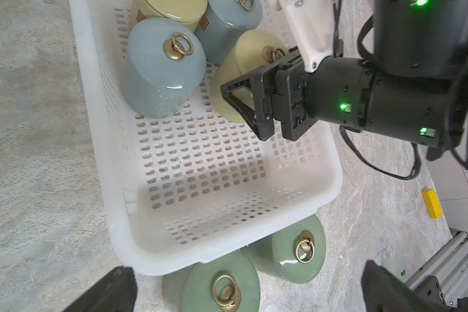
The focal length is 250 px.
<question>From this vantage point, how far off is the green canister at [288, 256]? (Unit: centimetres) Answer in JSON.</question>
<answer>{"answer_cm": 26.8}</answer>
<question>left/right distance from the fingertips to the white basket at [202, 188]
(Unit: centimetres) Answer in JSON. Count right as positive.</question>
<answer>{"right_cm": -6.4}</answer>
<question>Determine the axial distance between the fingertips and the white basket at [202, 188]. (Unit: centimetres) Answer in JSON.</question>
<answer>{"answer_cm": 19.6}</answer>
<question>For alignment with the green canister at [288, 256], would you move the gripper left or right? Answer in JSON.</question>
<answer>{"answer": "right"}</answer>
